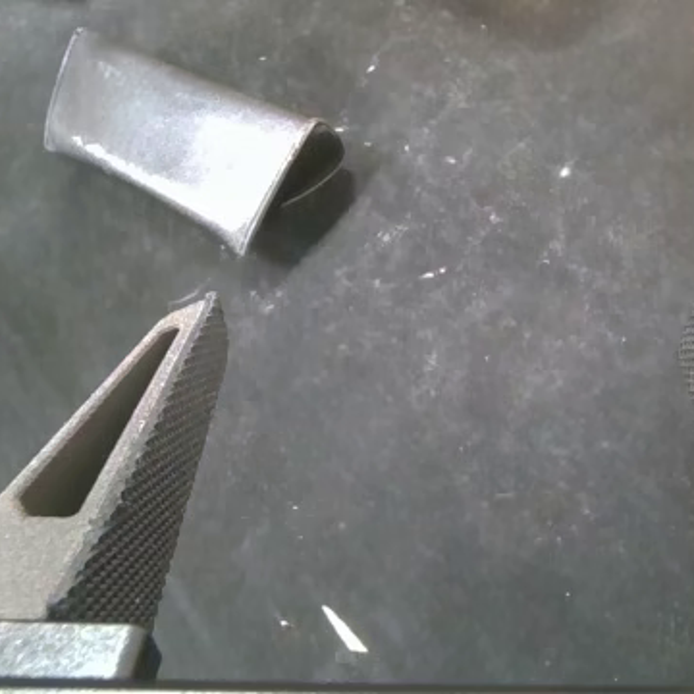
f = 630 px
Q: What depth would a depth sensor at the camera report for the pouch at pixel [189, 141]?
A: Roughly 297mm.
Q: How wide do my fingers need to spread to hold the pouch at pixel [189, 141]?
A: I'd say 61mm.
